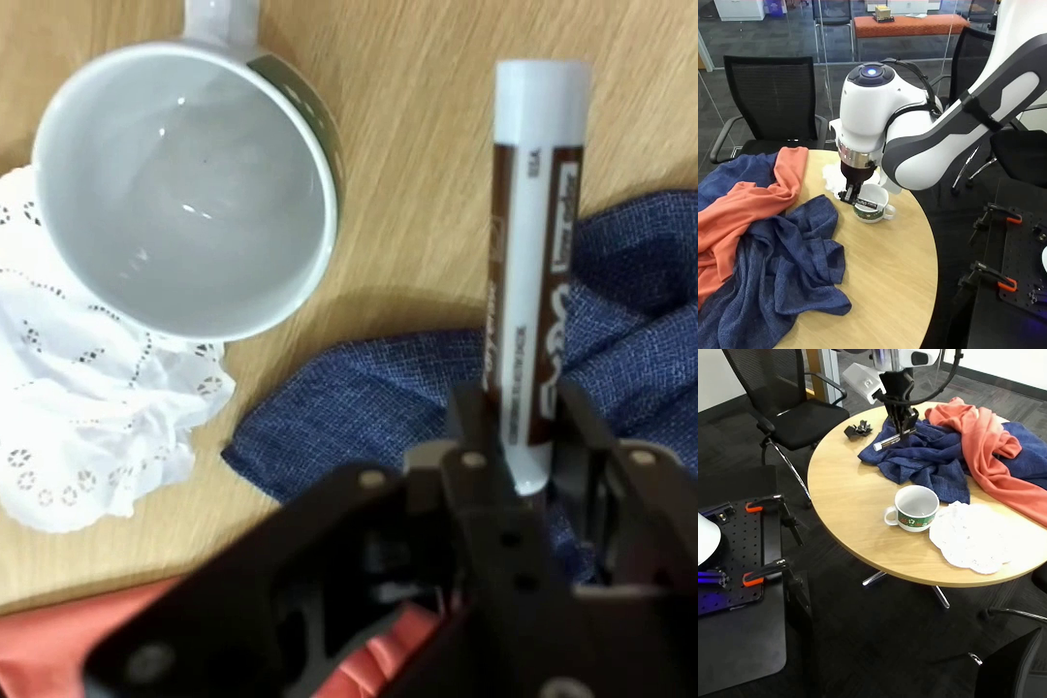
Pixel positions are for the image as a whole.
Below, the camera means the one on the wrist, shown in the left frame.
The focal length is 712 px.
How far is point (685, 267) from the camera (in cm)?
36.2
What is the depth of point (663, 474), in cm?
12.3
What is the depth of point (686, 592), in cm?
9.1
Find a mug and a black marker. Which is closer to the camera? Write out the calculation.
Mug: pixel (185, 194), depth ~ 35.9 cm
Black marker: pixel (529, 262), depth ~ 13.7 cm
Comparison: 13.7 < 35.9
Closer to the camera: black marker
